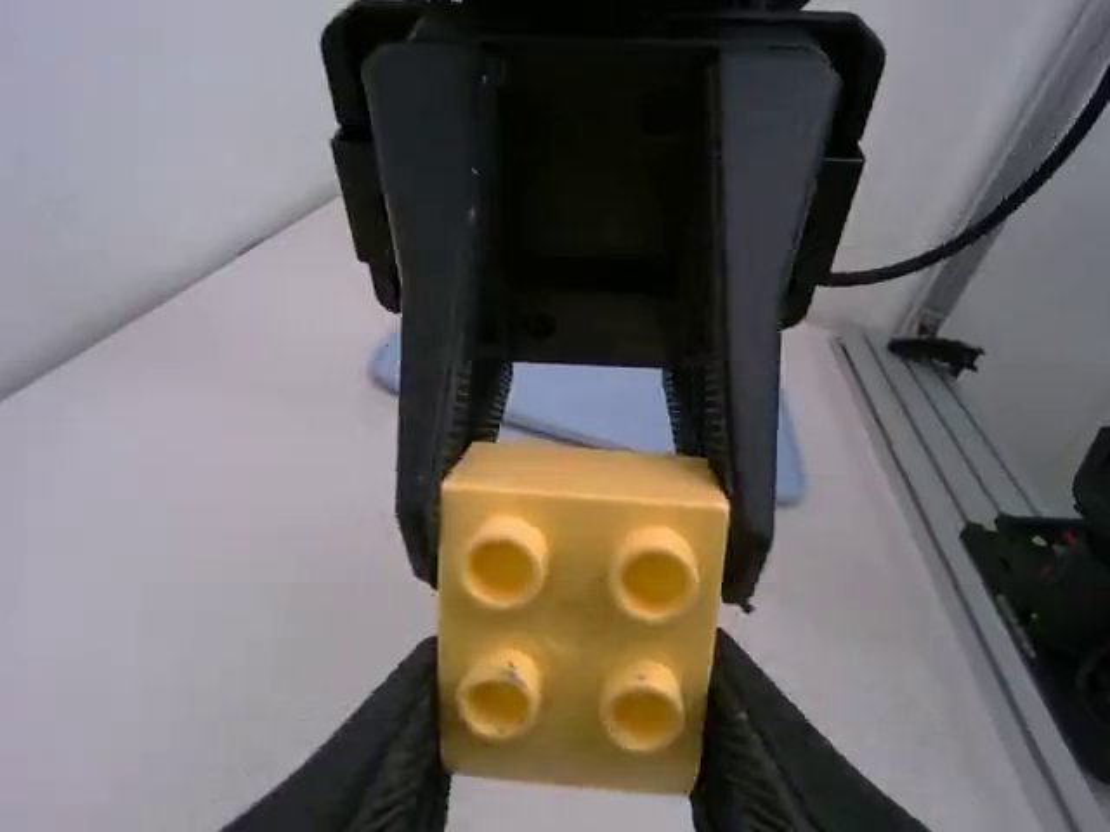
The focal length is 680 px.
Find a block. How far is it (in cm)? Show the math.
Location: (583, 553)
Opposite edges: (559, 782), (590, 449)
Apparent span = √((590 − 559)² + (782 − 449)²) = 334 px
Real span ≈ 4.0 cm
Distance from the camera = focal length × real span / apparent span = 680 × 4.0 / 334 = 8.1 cm
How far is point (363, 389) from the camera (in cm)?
55.1
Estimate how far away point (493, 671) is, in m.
0.076
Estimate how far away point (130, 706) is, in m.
0.305
